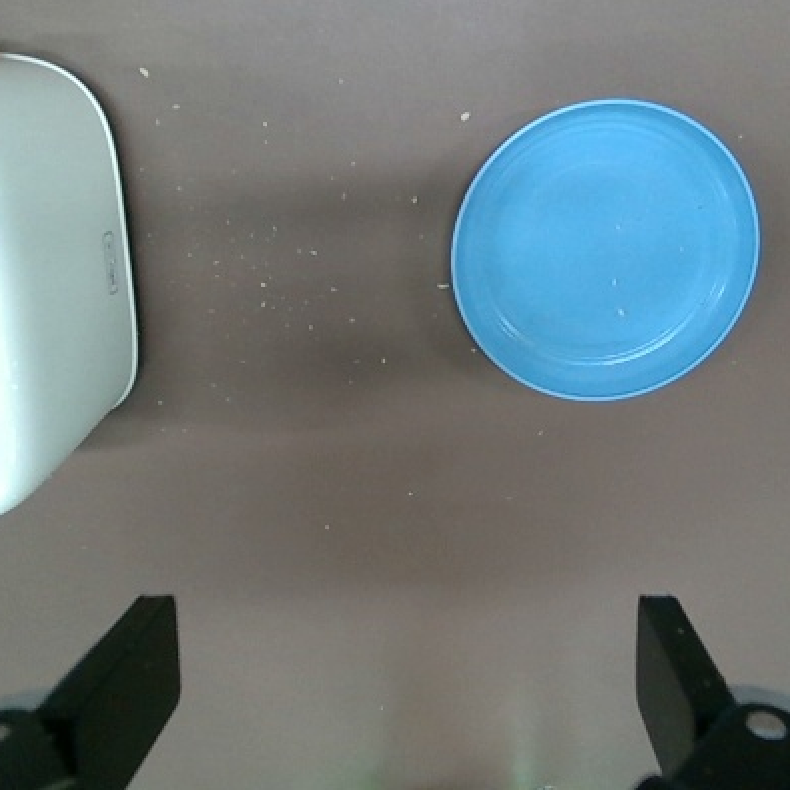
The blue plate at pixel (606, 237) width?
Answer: 19.6 centimeters
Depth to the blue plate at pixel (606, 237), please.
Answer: 51.2 centimeters
